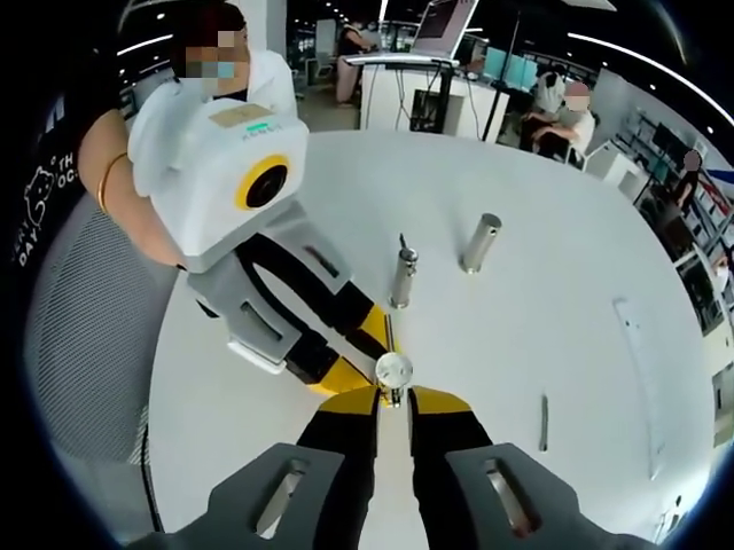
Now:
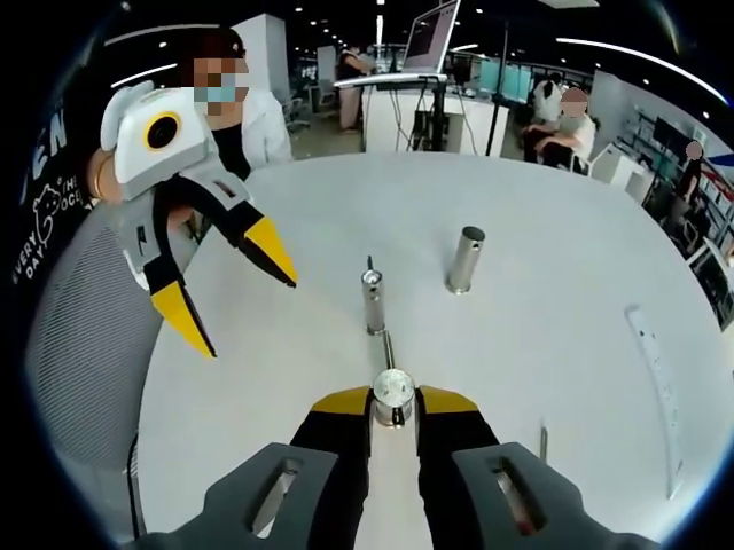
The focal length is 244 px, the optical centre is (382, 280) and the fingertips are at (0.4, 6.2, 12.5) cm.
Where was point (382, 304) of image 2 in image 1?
[412, 279]
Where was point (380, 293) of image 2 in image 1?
[414, 270]
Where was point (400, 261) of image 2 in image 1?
[418, 240]
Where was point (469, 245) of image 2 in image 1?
[487, 230]
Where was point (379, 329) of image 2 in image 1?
[402, 302]
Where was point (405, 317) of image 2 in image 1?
[422, 293]
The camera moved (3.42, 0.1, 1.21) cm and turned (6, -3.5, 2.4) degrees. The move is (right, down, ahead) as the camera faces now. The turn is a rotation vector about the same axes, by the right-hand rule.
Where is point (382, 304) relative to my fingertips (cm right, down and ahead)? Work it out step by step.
Same point in image 1: (412, 279)
Lens distortion: small
Without the rotation = (412, 279) rotated by (-6, 3.5, -2.4) degrees = (428, 303)
Shift in x = 428 - 382 = 46 px
Pixels from centre = 428 - 382 = 46 px
Depth = (focal length * move right - pixels from centre * move ahead) / shift = (244 * 3.42 - 46 * 1.21) / 46 = (834.48 - 55.66) / 46 = 778.82 / 46 = 16.9 cm
Right of the camera = (x - centre x) * depth / focal length = (382 - 382) * 16.9 / 244 = 0.0 cm
Down from the camera = (y - centre y) * depth / focal length = (304 - 280) * 16.9 / 244 = 1.7 cm
Offset = (right, down, depth) - fingertips = (0.0, 1.7, 16.9) - (0.4, 6.2, 12.5) = (-0.4, -4.5, 4.4) cm
Is that point where the fingertips would close? no
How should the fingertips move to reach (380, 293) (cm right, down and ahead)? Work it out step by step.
Same point in image 1: (414, 270)
Lens distortion: small
Without the rotation = (414, 270) rotated by (-6, 3.5, -2.4) degrees = (429, 294)
Shift in x = 429 - 380 = 49 px
Pixels from centre = 429 - 382 = 47 px
Depth = (focal length * move right - pixels from centre * move ahead) / shift = (244 * 3.42 - 47 * 1.21) / 49 = (834.48 - 56.87) / 49 = 777.61 / 49 = 15.9 cm
Right of the camera = (x - centre x) * depth / focal length = (380 - 382) * 15.9 / 244 = -0.1 cm
Down from the camera = (y - centre y) * depth / focal length = (293 - 280) * 15.9 / 244 = 0.8 cm
Offset = (right, down, depth) - fingertips = (-0.1, 0.8, 15.9) - (0.4, 6.2, 12.5) = (-0.5, -5.4, 3.4) cm
Is that point where the fingertips would close? no
